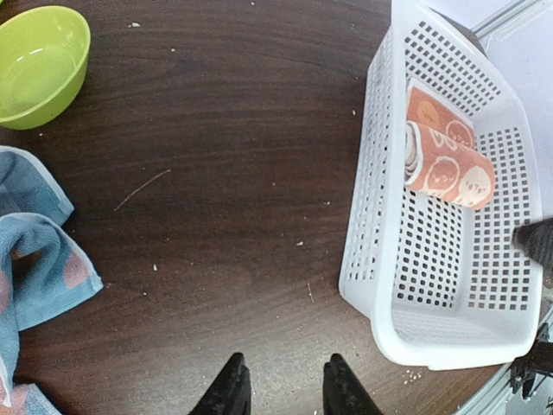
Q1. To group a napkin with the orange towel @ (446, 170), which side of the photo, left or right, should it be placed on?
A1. right

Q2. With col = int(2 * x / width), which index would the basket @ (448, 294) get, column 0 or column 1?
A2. column 1

